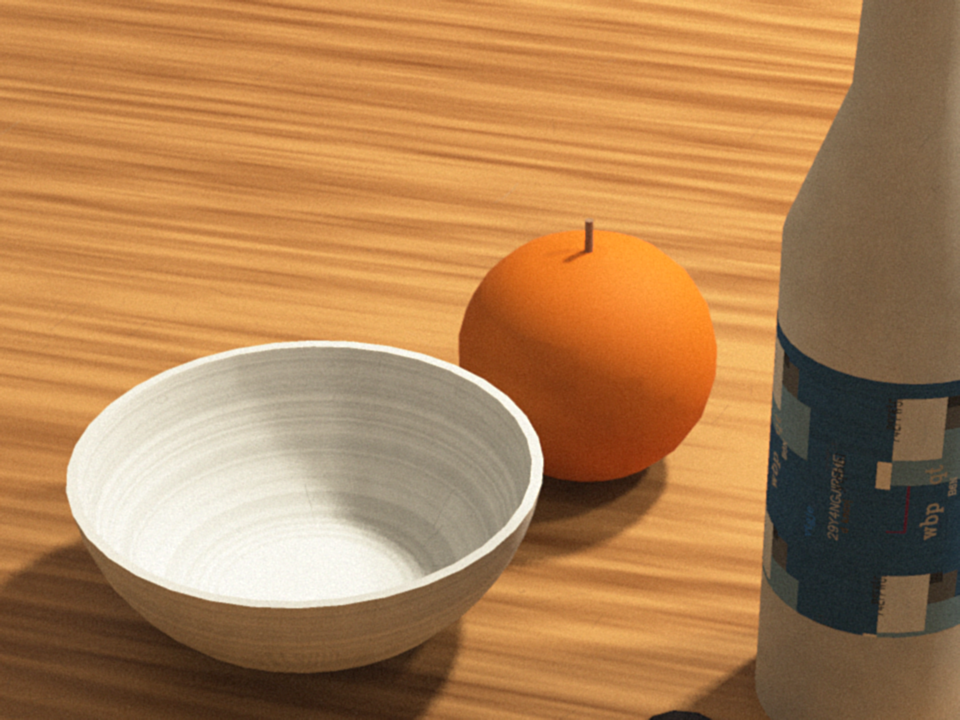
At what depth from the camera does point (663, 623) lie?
2.415ft

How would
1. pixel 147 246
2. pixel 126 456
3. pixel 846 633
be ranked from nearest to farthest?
pixel 846 633 → pixel 126 456 → pixel 147 246

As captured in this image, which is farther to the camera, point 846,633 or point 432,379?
point 432,379

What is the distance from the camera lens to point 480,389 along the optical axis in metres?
0.753

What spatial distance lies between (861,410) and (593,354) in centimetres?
13.3

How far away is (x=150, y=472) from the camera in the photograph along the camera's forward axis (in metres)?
0.755

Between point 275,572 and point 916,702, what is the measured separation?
0.611 feet

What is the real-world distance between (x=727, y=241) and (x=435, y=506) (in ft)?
0.669

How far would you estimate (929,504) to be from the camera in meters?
0.644

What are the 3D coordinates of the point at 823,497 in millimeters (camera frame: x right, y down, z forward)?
(84, 34, 651)

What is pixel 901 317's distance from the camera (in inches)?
24.27

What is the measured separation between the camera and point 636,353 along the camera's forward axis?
2.471 ft

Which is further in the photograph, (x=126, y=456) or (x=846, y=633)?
(x=126, y=456)

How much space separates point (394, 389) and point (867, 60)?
0.703 ft

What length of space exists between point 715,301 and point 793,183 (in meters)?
0.090

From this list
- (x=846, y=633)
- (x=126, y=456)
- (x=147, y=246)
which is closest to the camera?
(x=846, y=633)

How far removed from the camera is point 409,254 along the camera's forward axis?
2.997 ft

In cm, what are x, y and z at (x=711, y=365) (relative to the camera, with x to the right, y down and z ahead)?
(6.7, 0.2, 77.5)

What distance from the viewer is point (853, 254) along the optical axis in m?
0.616

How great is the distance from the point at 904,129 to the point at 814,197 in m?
0.030

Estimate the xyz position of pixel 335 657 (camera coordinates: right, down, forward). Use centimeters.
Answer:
(-3.7, 7.7, 68.6)

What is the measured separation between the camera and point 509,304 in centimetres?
76.3

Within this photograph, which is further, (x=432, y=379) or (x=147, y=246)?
(x=147, y=246)
